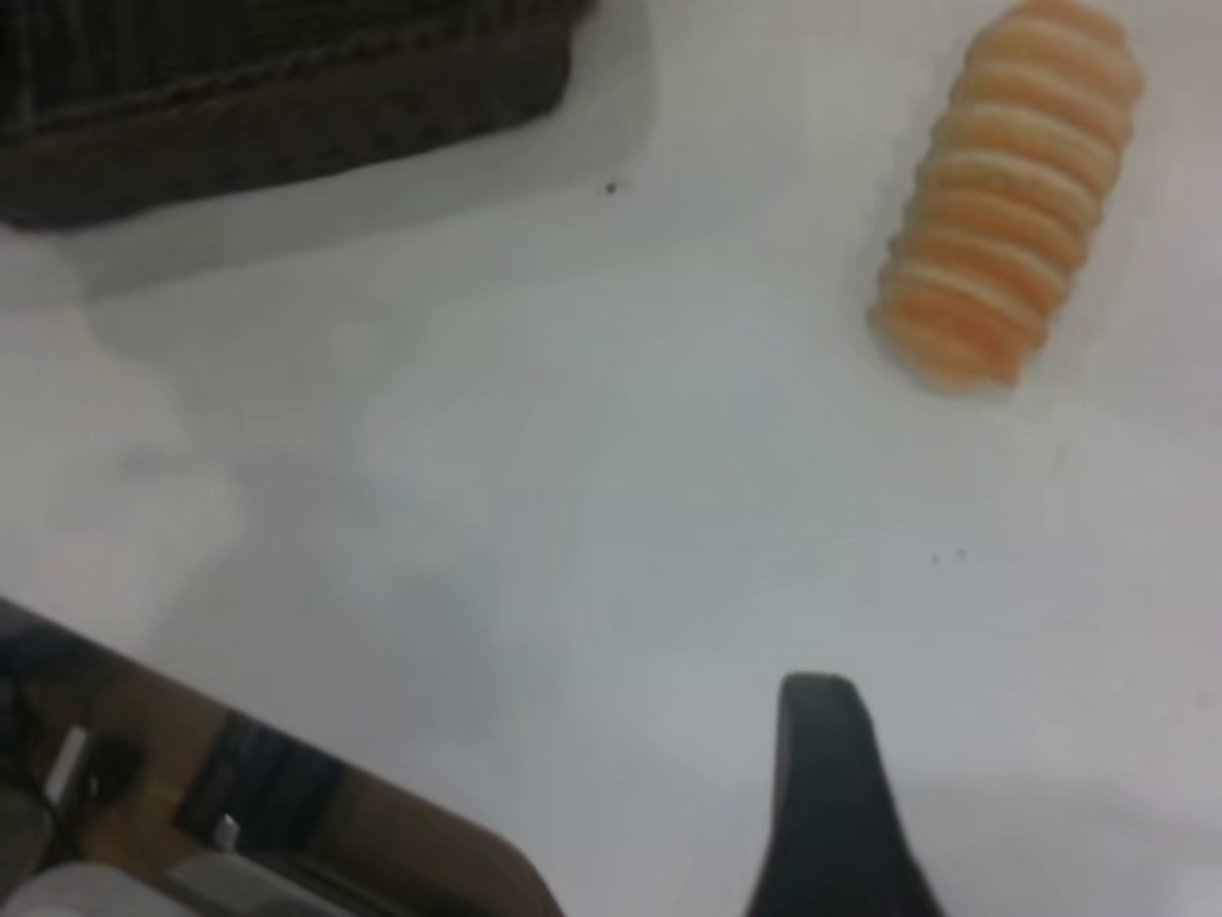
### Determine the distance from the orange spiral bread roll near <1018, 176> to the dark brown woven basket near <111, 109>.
30.5 cm

